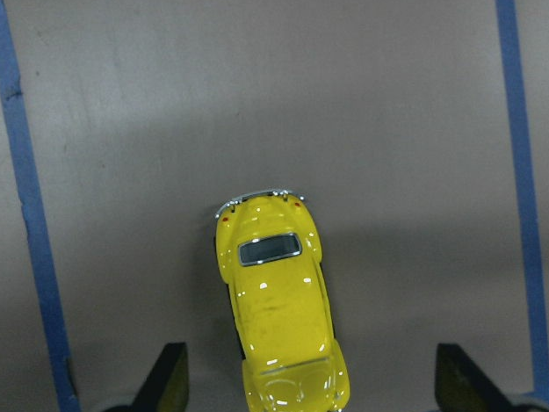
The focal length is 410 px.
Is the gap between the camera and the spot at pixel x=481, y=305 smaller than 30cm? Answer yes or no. Yes
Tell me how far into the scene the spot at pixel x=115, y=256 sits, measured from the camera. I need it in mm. The distance between the lens and the spot at pixel x=115, y=256 is 186mm.
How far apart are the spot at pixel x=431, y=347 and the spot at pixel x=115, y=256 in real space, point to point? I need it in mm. The spot at pixel x=431, y=347 and the spot at pixel x=115, y=256 are 157mm apart.
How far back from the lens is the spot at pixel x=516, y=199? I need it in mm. Looking through the camera, the spot at pixel x=516, y=199 is about 196mm away.
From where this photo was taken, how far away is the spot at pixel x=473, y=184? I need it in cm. The range from the camera to the spot at pixel x=473, y=184 is 19.4cm.
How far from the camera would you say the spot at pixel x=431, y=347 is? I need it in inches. From where the picture was taken, the spot at pixel x=431, y=347 is about 7.8in away.
